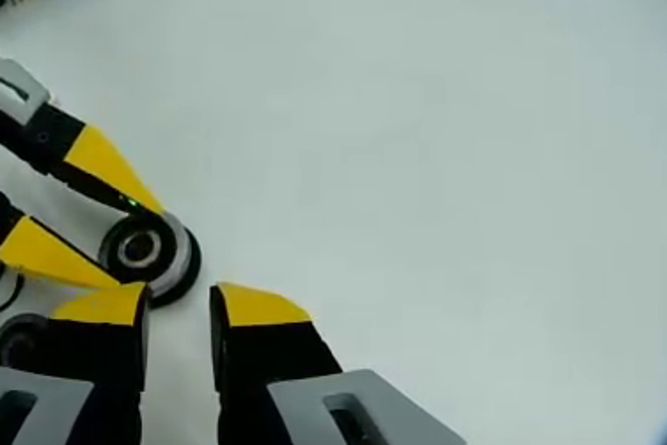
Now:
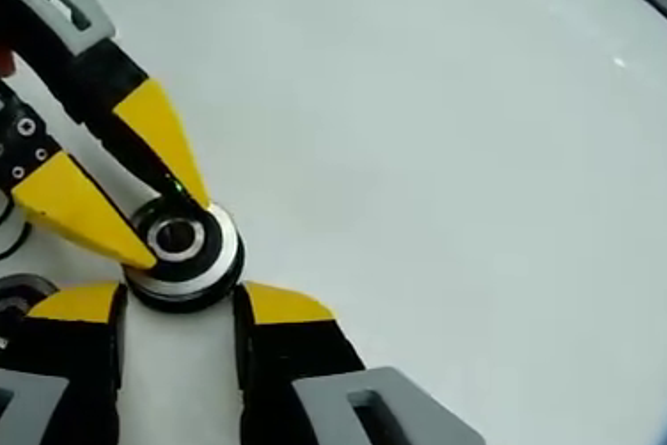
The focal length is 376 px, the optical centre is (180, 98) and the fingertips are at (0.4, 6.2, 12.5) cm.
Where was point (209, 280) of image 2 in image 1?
[168, 279]
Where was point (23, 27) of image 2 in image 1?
out of view
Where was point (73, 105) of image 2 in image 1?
[37, 161]
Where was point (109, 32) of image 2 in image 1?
[45, 97]
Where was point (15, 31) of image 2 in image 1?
out of view
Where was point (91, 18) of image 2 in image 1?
[27, 90]
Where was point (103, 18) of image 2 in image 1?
[38, 87]
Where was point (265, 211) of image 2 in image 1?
[215, 206]
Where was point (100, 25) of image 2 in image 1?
[36, 94]
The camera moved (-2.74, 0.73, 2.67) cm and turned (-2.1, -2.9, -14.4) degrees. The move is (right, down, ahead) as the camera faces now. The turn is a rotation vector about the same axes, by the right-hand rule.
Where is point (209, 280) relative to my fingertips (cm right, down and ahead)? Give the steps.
In image 1: (168, 279)
Lens distortion: too large to triangulate
Depth ≈ 10.9 cm
Right of the camera ≈ 0.9 cm
Down from the camera ≈ 5.8 cm
From the fingertips = (right, down, depth) - fingertips = (0.9, 5.8, 10.9) - (0.4, 6.2, 12.5) = (0.5, -0.4, -1.6) cm
Between the fingers? yes
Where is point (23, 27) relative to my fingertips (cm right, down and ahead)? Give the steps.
In image 1: out of view, so can't triangulate
Depth ≈ 13.1 cm
Right of the camera ≈ -5.9 cm
Down from the camera ≈ -2.7 cm
From the fingertips = (right, down, depth) - fingertips = (-5.9, -2.7, 13.1) - (0.4, 6.2, 12.5) = (-6.3, -8.9, 0.6) cm
Between the fingers? no
